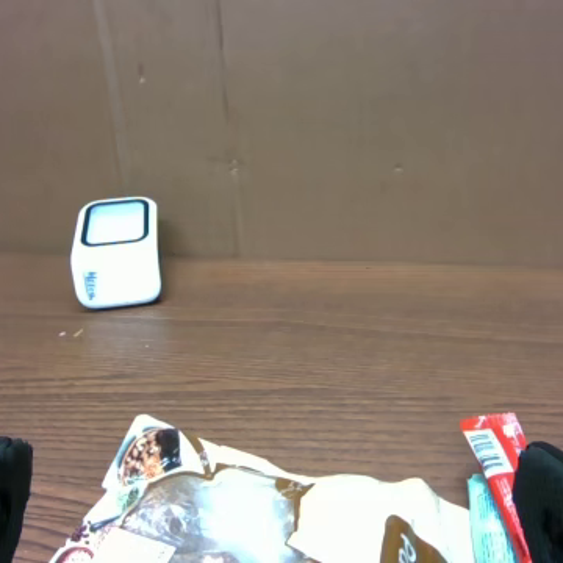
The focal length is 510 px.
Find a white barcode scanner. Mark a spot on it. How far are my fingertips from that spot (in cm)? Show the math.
Where the fingertips would meet: pixel (272, 465), depth ≈ 9.5 cm
White barcode scanner: pixel (113, 257), depth ≈ 52.3 cm
Forward = object depth - fingertip depth = 52.3 - 9.5 = 42.8 cm
Right of the fingertips ≈ -16.5 cm
Down from the fingertips ≈ -5.8 cm
Total distance = sqrt(forward^2 + right^2 + down^2) = sqrt(42.8^2 + (-16.5)^2 + (-5.8)^2) = 46.2 cm
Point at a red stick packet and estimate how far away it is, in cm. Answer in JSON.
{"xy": [491, 430], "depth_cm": 29.7}
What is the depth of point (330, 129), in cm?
56.3
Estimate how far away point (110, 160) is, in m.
0.634
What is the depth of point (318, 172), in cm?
58.7
